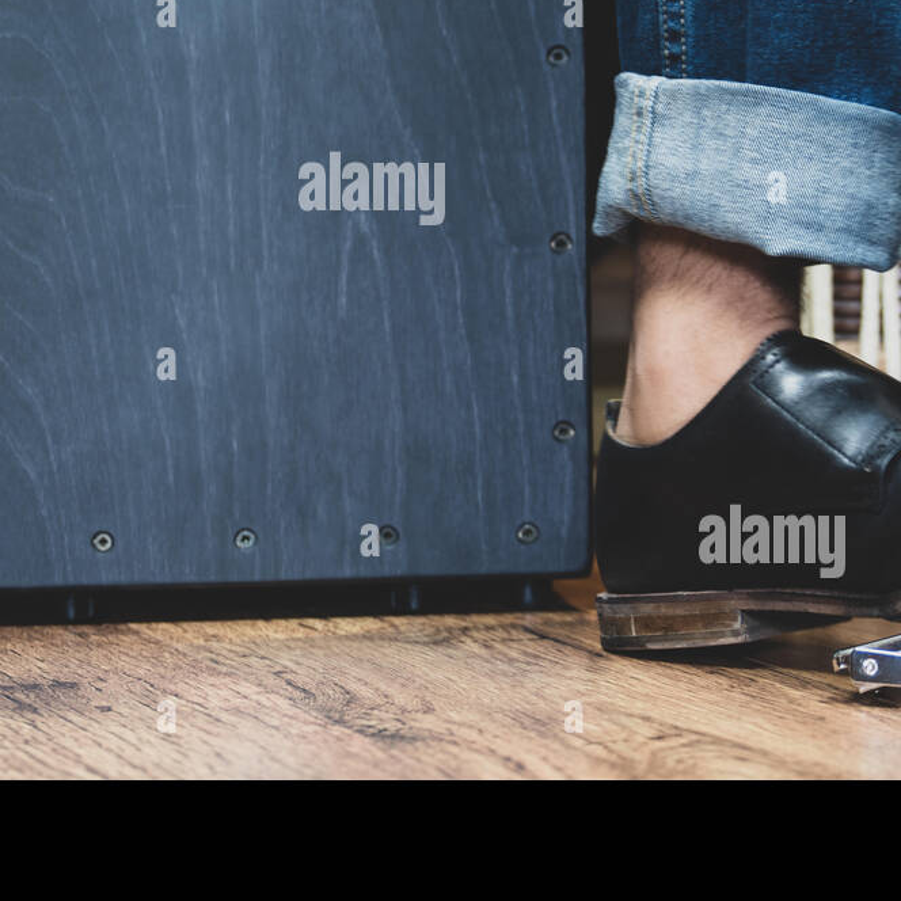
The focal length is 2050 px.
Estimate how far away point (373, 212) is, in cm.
105.8
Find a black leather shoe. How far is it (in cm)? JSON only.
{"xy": [859, 506], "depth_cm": 87.5}
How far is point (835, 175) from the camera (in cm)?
88.4
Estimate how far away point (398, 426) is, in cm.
105.9
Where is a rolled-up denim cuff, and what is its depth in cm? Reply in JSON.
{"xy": [759, 171], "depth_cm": 88.8}
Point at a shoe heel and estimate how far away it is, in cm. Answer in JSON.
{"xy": [691, 620], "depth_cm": 92.8}
